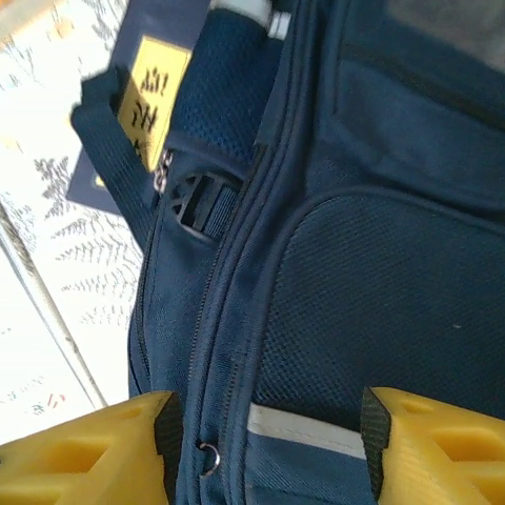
Scanning this photo from top to bottom, which do you reach first, the dark book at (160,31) or the smooth dark plastic buckle?
A) the dark book B) the smooth dark plastic buckle
=> A
If the image were rotated a full 360 degrees, which side would the dark book be on, right or left?
A) left B) right
=> A
